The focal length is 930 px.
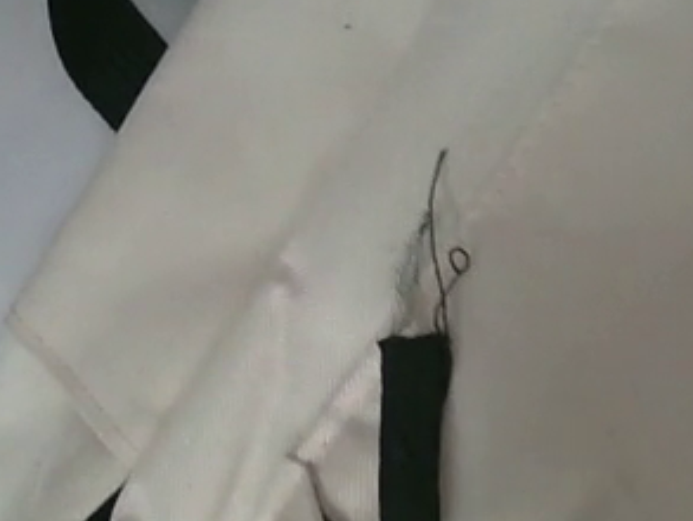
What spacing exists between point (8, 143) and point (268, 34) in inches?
3.24

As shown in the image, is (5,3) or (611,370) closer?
(611,370)

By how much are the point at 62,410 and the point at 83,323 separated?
0.070 ft

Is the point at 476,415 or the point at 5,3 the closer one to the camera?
the point at 476,415

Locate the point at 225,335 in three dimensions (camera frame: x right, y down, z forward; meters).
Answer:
(-0.026, 0.016, 0.198)

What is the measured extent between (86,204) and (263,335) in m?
0.058

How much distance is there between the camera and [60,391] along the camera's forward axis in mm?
216

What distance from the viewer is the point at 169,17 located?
240mm

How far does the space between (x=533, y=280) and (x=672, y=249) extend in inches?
1.04

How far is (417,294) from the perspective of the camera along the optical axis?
0.586 feet

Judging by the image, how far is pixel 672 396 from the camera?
166 millimetres

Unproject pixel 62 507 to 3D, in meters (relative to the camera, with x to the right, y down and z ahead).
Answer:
(-0.064, 0.056, 0.207)

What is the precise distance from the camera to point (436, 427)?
0.559 ft

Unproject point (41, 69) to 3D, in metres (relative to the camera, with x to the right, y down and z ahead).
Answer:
(-0.079, -0.049, 0.246)

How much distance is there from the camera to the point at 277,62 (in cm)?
20.7

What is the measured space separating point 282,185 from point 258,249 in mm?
15

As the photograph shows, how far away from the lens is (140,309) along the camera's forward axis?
0.210m

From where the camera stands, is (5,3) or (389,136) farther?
(5,3)

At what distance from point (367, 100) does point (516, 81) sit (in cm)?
3.4

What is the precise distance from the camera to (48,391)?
218mm

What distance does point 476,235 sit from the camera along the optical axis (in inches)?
7.01
